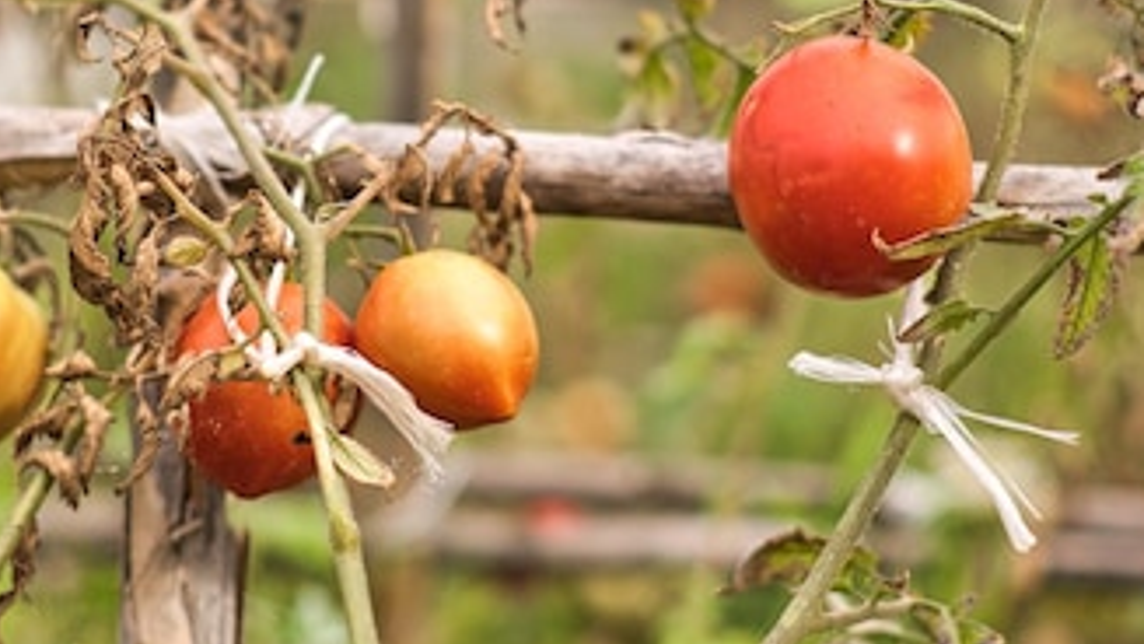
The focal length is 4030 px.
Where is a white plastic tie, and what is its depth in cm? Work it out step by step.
Pixel: (942, 425)
Edges: (799, 351), (1037, 512)
Apparent size = sqrt((1037 - 799)**2 + (512 - 351)**2) = 287 px
Real size ~ 7.2 cm
Depth = focal length * real size / apparent size = 4030 * 7.2 / 287 = 101.1 cm
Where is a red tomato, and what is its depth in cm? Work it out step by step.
Pixel: (848, 162)
Edges: (834, 295), (862, 40)
Apparent size = sqrt((862 - 834)**2 + (295 - 40)**2) = 257 px
Real size ~ 6.6 cm
Depth = focal length * real size / apparent size = 4030 * 6.6 / 257 = 103.5 cm
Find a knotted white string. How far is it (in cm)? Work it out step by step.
Pixel: (334, 355)
Edges: (295, 96), (393, 481)
Apparent size = sqrt((393 - 295)**2 + (481 - 96)**2) = 397 px
Real size ~ 10.1 cm
Depth = focal length * real size / apparent size = 4030 * 10.1 / 397 = 102.5 cm
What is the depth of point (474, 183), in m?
1.133
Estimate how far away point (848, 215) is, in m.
1.036
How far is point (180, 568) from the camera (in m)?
1.193
